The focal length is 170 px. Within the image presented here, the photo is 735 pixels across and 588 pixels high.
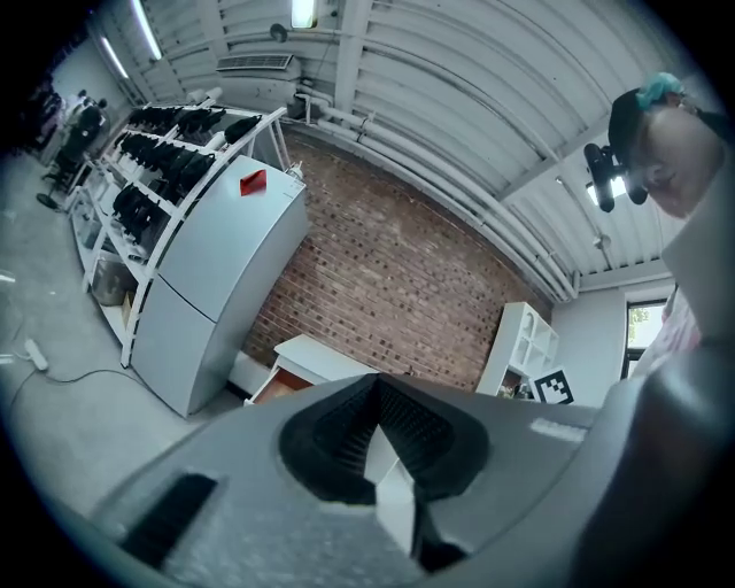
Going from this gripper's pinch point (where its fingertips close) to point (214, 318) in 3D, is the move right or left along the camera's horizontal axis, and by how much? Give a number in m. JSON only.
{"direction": "left", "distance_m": 0.765}

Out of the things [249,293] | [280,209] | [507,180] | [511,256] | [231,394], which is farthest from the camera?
[511,256]

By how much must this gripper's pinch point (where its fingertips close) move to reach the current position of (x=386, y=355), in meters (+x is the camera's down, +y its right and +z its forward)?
(0.495, 0.104, 1.292)

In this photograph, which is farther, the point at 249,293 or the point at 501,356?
the point at 501,356

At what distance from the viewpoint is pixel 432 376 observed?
1459 millimetres

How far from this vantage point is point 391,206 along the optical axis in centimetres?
159.9

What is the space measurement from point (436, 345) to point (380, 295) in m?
0.700

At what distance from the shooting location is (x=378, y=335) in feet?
4.631

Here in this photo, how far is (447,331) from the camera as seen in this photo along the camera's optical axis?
5.069 ft

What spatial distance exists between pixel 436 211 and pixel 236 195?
5.791 ft

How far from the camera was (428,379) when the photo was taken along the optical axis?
4.743 ft

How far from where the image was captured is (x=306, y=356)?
84.4 cm

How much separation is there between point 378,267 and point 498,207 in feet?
4.262

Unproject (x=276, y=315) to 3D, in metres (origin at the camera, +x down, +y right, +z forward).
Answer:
(0.198, -0.770, 1.264)

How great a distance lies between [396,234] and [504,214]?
108.9 centimetres

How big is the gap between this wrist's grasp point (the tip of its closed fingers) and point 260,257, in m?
0.953

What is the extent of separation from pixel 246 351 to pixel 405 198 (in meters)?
2.047

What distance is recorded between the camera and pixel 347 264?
1.437 m

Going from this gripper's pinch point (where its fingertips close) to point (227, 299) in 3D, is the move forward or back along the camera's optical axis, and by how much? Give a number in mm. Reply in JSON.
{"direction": "forward", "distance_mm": 572}

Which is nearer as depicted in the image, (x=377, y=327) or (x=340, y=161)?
(x=377, y=327)

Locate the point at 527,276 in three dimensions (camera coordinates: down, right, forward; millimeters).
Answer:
(-197, 2136, 1925)

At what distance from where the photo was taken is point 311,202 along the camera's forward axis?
1441 mm

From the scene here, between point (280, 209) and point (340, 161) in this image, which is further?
point (340, 161)

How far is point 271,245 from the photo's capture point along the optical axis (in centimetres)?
86.5

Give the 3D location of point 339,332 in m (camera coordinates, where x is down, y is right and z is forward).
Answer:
(0.338, -0.270, 1.351)

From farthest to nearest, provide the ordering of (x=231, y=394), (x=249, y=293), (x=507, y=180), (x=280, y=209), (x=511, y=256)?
(x=511, y=256)
(x=507, y=180)
(x=231, y=394)
(x=249, y=293)
(x=280, y=209)

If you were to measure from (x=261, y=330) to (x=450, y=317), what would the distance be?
167.3 cm
